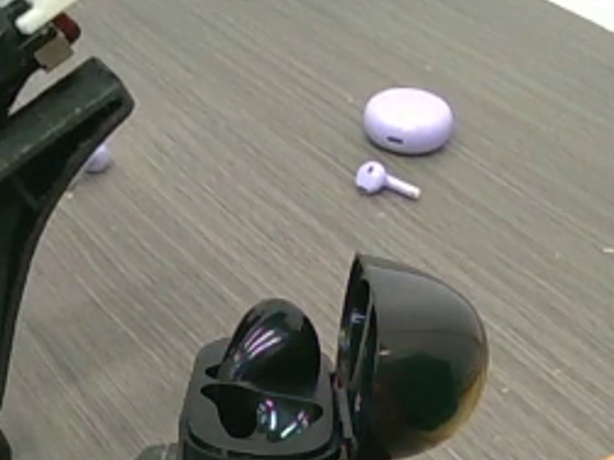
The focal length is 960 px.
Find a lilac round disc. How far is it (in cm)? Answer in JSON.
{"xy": [404, 121], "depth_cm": 51.4}
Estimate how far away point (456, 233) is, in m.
0.470
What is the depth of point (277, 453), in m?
0.113
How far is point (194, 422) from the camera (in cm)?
11.9
